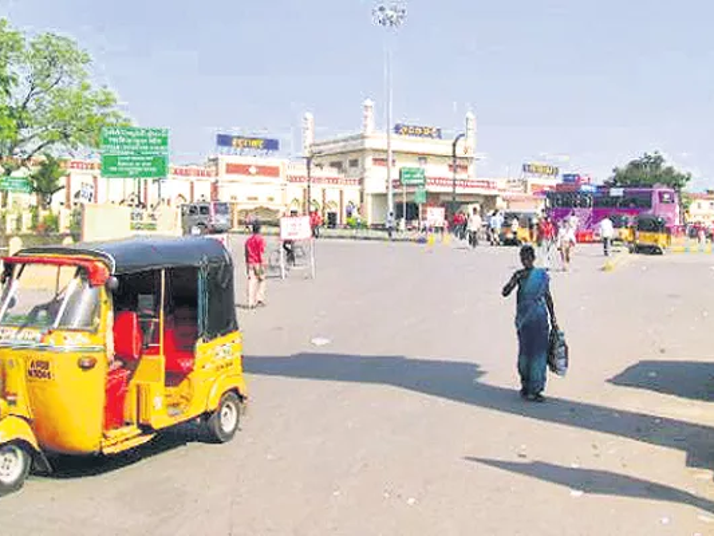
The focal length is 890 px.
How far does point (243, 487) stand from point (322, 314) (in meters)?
11.1

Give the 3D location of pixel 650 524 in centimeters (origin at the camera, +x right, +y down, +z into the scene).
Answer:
(194, 170, 582)

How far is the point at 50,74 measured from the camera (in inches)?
1757

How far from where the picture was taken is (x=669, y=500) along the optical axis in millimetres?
6340

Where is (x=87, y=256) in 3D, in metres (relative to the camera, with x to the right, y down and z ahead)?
(-2.10, -0.09, 6.98)

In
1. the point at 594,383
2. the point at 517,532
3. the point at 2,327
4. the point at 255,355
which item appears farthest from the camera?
the point at 255,355

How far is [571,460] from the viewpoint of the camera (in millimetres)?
7382

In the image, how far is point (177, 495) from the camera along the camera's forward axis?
6.49m

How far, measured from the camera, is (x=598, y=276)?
82.3 ft

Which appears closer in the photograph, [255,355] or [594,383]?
[594,383]

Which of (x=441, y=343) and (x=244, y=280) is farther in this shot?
(x=244, y=280)

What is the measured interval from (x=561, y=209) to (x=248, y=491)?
45.0m

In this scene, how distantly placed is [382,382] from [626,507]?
196 inches

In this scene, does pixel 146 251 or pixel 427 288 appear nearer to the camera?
pixel 146 251

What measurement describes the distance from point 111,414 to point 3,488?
99cm

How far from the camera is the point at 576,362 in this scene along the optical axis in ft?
41.1

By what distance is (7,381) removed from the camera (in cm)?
666

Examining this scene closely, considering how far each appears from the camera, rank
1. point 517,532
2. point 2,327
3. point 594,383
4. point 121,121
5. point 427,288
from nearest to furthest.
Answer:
1. point 517,532
2. point 2,327
3. point 594,383
4. point 427,288
5. point 121,121

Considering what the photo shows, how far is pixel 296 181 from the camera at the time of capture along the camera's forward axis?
260 feet

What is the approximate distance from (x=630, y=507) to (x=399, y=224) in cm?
6161

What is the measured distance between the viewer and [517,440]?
8.07m

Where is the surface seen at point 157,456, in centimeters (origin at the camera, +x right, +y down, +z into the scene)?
(-170, 160, 759)

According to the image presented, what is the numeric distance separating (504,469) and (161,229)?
102ft
